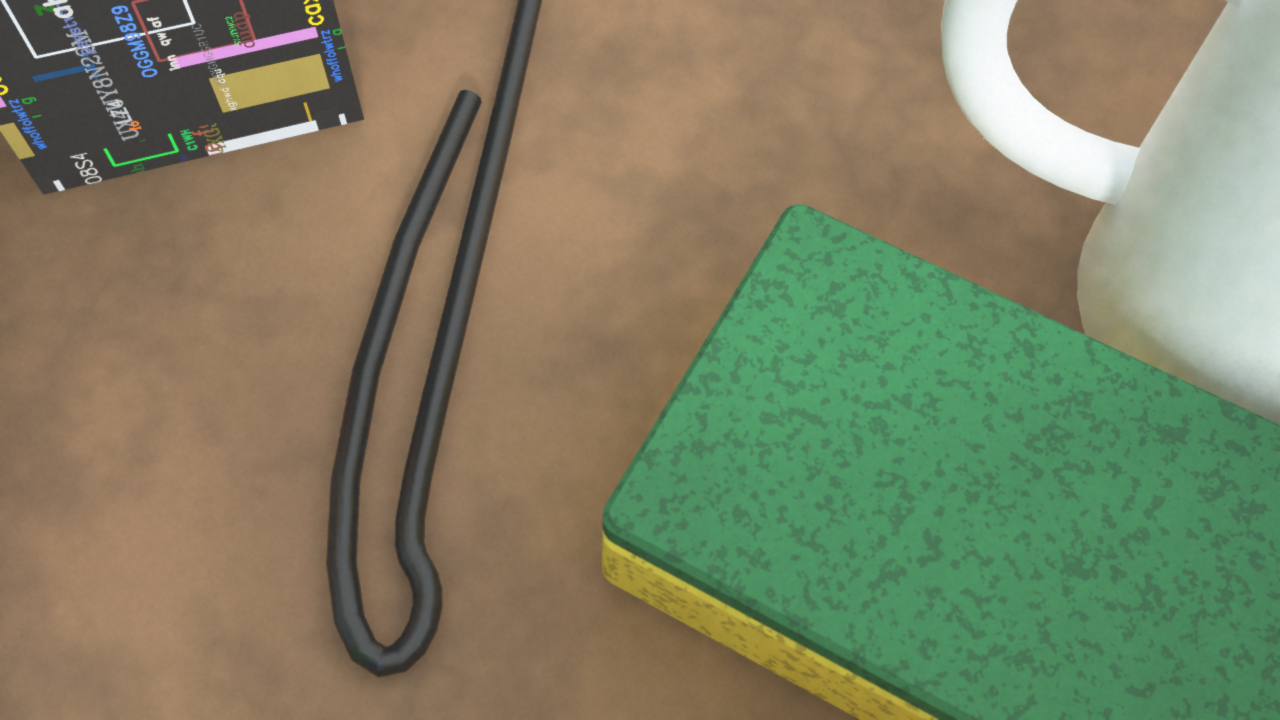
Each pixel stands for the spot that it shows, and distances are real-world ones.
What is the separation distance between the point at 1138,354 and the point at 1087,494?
3.7 cm

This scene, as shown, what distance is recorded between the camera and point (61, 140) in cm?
21.7

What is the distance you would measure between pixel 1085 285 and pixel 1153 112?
4.6 cm

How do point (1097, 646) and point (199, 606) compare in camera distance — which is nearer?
point (1097, 646)

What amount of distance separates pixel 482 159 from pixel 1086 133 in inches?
4.02

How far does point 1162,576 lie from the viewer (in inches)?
6.90

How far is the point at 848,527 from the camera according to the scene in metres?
0.177

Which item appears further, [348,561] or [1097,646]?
[348,561]

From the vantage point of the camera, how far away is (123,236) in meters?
0.225

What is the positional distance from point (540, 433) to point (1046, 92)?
0.384ft

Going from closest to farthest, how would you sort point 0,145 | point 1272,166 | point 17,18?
point 1272,166
point 17,18
point 0,145

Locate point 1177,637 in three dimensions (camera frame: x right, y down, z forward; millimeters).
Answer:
(71, 37, 171)

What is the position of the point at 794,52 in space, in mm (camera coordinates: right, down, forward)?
(29, -59, 248)

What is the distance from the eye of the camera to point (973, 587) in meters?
0.174

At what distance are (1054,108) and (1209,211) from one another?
70mm

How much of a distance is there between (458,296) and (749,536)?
6.9 cm

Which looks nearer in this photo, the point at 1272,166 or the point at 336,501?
the point at 1272,166

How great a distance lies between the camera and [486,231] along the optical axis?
0.223 m

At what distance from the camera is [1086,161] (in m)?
0.209

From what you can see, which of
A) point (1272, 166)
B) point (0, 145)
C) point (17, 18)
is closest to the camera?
point (1272, 166)

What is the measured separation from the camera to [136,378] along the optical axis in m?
0.213

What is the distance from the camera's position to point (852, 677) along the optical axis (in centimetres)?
17.6

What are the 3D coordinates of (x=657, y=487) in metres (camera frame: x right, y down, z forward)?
(0.002, 0.018, 0.179)
